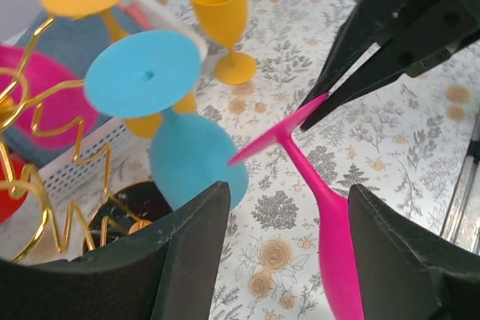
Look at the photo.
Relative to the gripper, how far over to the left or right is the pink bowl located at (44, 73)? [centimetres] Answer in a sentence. The TCP must translate sideways to align with the pink bowl located at (44, 73), by 24.0 centimetres left.
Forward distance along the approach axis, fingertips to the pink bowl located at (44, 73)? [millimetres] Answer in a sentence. The remaining forward travel before the fingers are even with the pink bowl located at (44, 73) is 197 millimetres.
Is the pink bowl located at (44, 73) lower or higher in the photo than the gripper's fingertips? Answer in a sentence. The pink bowl located at (44, 73) is higher in the photo.
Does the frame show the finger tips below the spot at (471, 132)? Yes.
